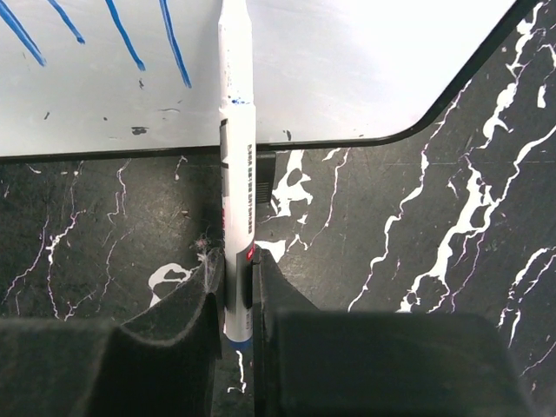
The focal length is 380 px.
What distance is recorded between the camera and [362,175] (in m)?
0.196

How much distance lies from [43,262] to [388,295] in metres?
0.186

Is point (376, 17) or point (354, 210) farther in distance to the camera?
point (354, 210)

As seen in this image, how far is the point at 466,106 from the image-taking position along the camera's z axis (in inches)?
7.66

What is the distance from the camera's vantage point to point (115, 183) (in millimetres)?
179

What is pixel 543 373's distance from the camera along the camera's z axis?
24.7 cm

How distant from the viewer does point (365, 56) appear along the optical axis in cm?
11.1

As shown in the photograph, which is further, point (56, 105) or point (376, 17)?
point (56, 105)

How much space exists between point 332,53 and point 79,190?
136mm

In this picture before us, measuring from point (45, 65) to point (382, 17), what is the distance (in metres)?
0.092

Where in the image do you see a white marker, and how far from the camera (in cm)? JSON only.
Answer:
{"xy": [236, 165], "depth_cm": 10.7}

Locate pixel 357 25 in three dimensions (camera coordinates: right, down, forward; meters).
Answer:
(0.021, -0.048, 0.099)

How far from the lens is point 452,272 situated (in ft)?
0.715

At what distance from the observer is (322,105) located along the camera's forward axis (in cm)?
13.2

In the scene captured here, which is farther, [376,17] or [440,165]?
[440,165]

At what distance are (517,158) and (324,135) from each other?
0.400ft

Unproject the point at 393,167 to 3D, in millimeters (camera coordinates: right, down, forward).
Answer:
(60, -21, 197)

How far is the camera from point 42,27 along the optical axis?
0.089 metres
